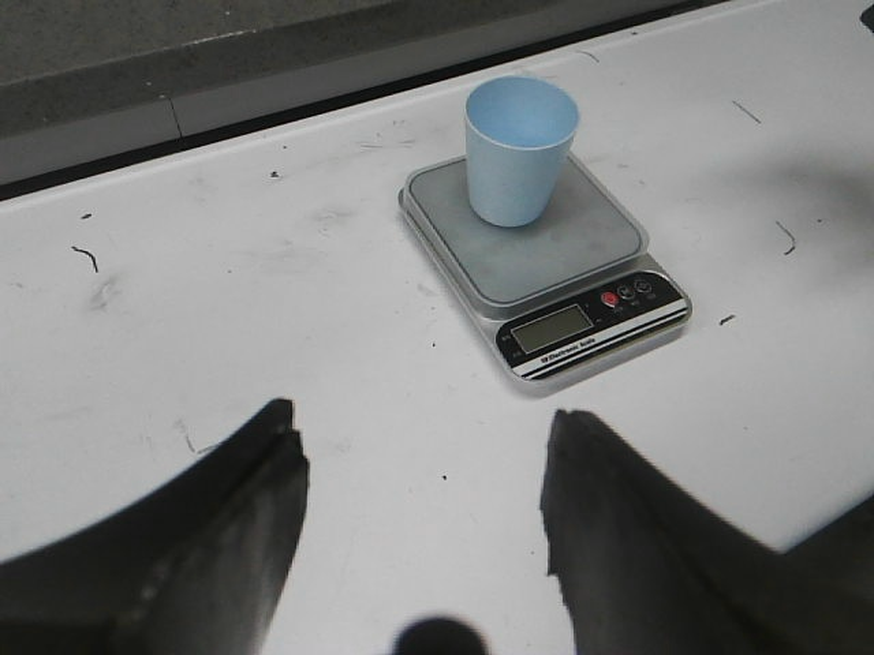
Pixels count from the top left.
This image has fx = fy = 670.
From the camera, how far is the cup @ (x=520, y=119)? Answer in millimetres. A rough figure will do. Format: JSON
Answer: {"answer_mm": 474}
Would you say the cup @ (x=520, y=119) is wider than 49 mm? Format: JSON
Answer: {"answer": true}
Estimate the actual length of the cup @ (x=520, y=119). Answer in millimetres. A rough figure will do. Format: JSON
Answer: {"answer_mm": 100}
